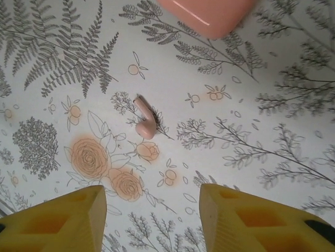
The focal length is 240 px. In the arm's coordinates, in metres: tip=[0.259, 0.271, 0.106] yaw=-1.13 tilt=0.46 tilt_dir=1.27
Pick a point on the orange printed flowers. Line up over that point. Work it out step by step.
Orange printed flowers: at (89, 156)
Where the gripper would land: (194, 134)
Error right in the image ≈ -0.093 m
Error up in the image ≈ -0.027 m
Image right, in the arm's axes = (cos(yaw), sin(yaw)) = (cos(-1.13), sin(-1.13)) = (0.427, -0.904)
Image up, in the arm's axes = (-sin(yaw), cos(yaw)) = (0.904, 0.427)
Move = error right × image right + error up × image up = -0.093 × (0.427, -0.904) + (-0.027) × (0.904, 0.427) = (-0.064, 0.073) m
Goal = tip + move = (0.259, 0.271) + (-0.064, 0.073) = (0.195, 0.344) m
Distance to move = √((-0.064)² + 0.073²) = 0.097 m
Lined up to begin with (within 0.02 m)? 0.097 ≥ 0.02, so no
